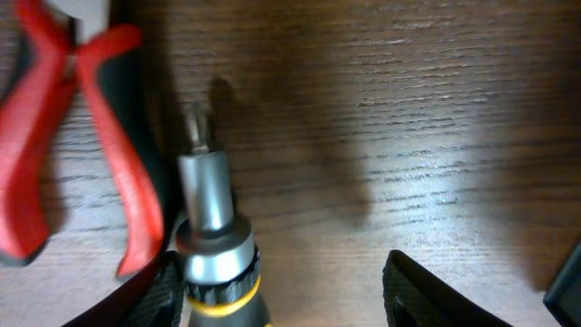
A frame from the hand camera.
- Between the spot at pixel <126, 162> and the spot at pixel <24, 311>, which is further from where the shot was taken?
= spot at pixel <24, 311>
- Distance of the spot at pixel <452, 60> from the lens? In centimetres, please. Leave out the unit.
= 7.6
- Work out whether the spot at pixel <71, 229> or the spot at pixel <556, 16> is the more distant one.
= spot at pixel <71, 229>
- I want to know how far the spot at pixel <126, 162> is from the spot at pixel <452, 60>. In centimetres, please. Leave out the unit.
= 8.7
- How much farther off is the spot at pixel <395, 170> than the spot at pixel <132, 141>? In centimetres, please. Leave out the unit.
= 2.2
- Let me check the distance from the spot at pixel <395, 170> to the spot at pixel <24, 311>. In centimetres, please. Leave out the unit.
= 15.9
